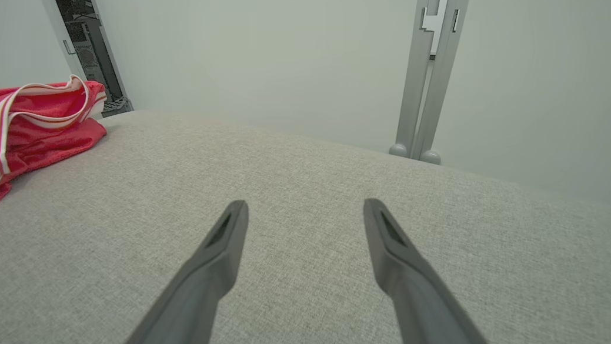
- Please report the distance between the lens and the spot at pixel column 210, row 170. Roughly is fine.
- about 31 centimetres
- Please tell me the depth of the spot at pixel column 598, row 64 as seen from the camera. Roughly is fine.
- about 44 centimetres
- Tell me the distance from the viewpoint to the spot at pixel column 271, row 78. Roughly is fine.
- about 73 centimetres
